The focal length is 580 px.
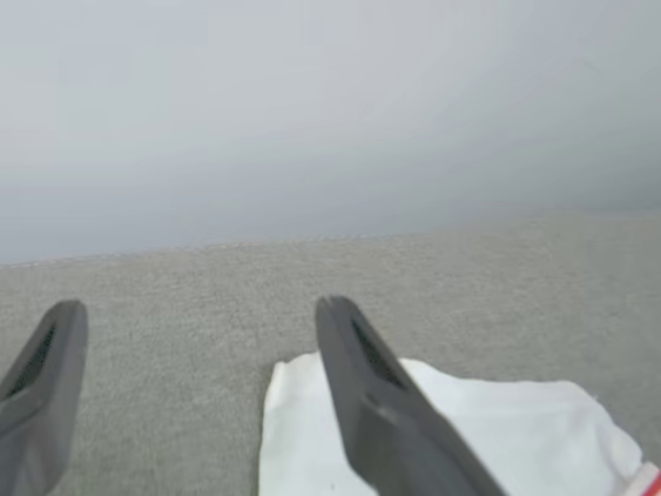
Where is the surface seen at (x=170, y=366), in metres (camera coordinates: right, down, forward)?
(-0.072, 0.054, 0.254)

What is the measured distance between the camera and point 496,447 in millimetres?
268

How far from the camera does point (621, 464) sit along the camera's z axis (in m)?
0.284

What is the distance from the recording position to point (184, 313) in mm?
276

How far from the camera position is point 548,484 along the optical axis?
10.28 inches

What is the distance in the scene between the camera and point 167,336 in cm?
26.5

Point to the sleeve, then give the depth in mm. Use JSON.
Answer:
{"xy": [513, 444], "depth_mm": 273}

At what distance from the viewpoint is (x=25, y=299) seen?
0.852 ft

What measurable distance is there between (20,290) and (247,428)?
13.0 centimetres

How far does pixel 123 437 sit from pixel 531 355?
205 millimetres

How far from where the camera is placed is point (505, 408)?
0.953ft

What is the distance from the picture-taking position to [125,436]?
8.82 inches

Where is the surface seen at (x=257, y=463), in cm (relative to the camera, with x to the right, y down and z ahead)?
(-2.9, 8.6, 23.3)

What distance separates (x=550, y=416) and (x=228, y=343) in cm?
15.1

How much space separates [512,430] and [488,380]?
28 mm
